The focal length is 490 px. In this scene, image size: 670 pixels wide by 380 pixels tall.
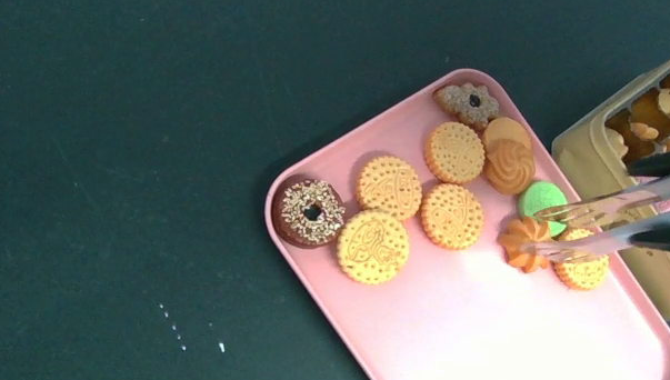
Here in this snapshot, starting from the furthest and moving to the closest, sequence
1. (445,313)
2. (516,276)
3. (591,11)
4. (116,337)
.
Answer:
(591,11) → (516,276) → (445,313) → (116,337)

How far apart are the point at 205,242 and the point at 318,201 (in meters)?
0.072

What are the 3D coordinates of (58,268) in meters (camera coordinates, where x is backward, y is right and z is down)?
(-0.272, -0.148, 0.042)

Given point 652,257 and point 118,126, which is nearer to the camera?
point 118,126

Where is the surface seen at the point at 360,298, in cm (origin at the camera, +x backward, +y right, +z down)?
(-30.9, 1.7, 6.9)

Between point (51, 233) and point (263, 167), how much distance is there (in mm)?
123

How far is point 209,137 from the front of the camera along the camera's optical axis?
0.314 m

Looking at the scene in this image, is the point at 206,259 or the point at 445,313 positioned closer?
the point at 206,259

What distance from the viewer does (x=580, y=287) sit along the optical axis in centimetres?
34.8

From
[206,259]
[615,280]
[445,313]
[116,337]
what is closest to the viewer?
[116,337]

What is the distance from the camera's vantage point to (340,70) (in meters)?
0.354

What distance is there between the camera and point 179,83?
0.319 metres

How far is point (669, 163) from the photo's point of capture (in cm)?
21.1

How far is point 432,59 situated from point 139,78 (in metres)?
0.214

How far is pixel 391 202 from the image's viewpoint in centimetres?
32.2

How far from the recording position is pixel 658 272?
35.3cm

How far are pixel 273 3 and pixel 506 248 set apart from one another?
24.5 centimetres

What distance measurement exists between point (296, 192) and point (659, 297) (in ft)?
0.992

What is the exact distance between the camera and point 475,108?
14.32 inches

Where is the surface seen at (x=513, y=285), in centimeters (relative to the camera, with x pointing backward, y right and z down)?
(-34.3, 13.1, 7.0)

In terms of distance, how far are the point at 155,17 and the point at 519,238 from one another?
292mm

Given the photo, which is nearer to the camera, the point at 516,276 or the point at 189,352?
the point at 189,352

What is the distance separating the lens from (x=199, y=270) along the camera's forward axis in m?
0.291
